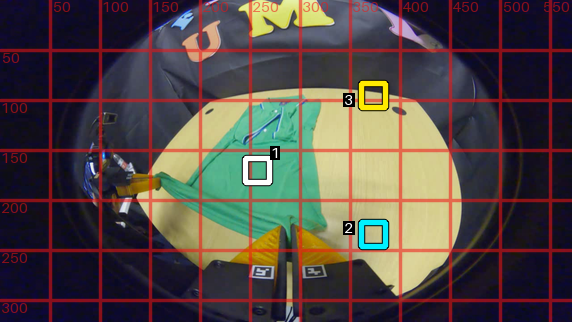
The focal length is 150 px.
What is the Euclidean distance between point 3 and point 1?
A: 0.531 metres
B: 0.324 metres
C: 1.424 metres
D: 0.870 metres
A
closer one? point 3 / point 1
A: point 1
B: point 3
A
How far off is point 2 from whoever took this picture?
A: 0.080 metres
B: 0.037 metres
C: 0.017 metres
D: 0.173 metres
D
